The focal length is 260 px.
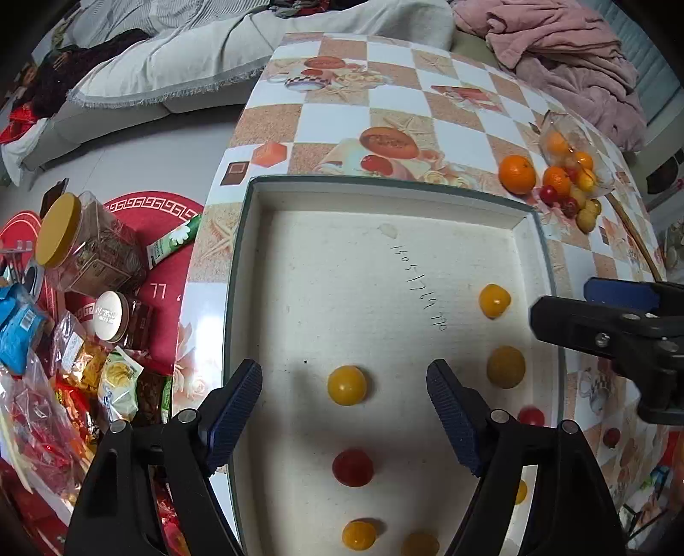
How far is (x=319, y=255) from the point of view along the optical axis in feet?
0.551

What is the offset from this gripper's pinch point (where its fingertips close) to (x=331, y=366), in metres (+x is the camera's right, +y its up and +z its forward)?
(-0.007, -0.009, 0.020)

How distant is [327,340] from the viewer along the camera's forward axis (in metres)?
0.154

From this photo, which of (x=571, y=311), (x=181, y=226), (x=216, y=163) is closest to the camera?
(x=571, y=311)

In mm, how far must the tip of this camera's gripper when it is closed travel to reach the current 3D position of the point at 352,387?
16

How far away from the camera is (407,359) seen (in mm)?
154

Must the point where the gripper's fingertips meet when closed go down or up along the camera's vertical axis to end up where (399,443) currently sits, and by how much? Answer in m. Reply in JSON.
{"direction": "down", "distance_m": 0.058}

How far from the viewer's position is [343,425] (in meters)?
0.141

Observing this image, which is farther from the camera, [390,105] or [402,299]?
[390,105]

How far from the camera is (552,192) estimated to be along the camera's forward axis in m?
0.194

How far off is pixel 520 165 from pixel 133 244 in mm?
533

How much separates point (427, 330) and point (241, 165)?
0.624 ft

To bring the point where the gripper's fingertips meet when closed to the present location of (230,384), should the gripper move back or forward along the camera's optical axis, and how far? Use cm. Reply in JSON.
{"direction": "back", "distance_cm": 4.2}

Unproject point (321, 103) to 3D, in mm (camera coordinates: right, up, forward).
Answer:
(-23, 189, 215)

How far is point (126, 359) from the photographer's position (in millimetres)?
246

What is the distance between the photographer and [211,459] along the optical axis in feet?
0.194

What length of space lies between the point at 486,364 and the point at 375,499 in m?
0.116

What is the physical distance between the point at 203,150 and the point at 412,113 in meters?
0.979

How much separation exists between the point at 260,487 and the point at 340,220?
185 millimetres

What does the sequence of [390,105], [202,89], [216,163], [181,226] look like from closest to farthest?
[390,105]
[181,226]
[202,89]
[216,163]

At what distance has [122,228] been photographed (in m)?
0.314

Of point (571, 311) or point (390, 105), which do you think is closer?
point (571, 311)

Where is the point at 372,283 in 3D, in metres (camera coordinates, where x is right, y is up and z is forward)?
(0.017, 0.005, 0.165)

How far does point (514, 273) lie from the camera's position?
179mm

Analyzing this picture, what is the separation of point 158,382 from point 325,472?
10.86 inches

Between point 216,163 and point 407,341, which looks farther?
point 216,163

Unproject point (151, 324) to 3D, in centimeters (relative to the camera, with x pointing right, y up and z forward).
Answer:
(-29.9, -5.0, 32.9)
